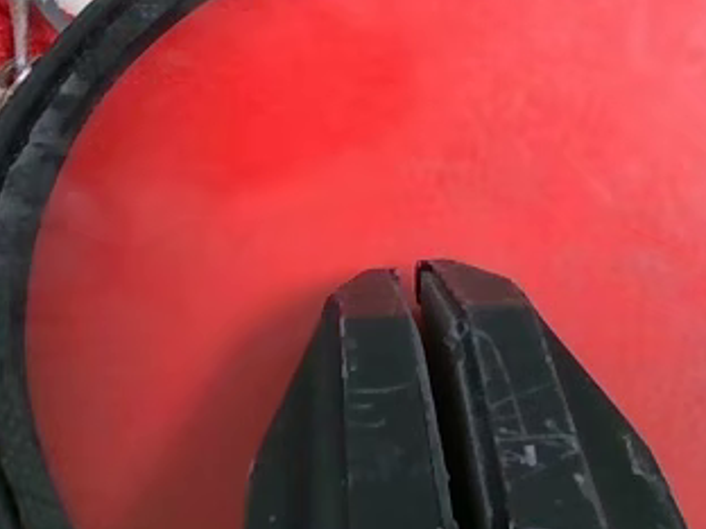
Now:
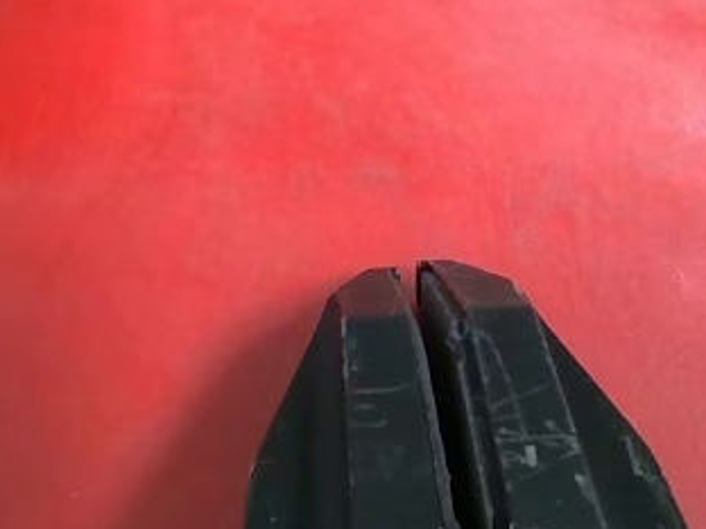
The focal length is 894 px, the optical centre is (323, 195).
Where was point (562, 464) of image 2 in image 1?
on the gripper
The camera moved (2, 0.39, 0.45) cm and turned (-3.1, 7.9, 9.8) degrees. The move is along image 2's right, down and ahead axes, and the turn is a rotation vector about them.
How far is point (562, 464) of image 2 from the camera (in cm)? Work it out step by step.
Match in image 1: it moves with the camera, so can't triangulate
Depth by eye: about 6.4 cm
